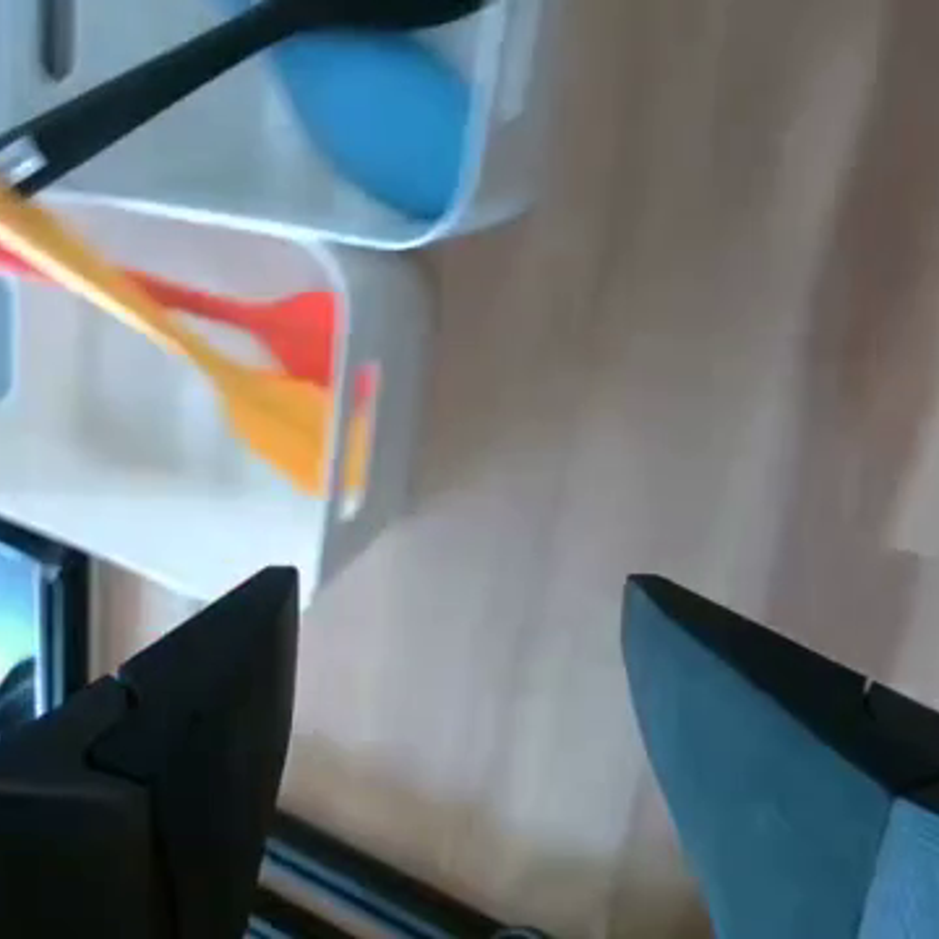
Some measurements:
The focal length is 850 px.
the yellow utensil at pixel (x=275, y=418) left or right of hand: Left
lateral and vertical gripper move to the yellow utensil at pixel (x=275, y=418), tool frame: Left by 0.056m, down by 0.043m
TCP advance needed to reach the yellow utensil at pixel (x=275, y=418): 0.247m
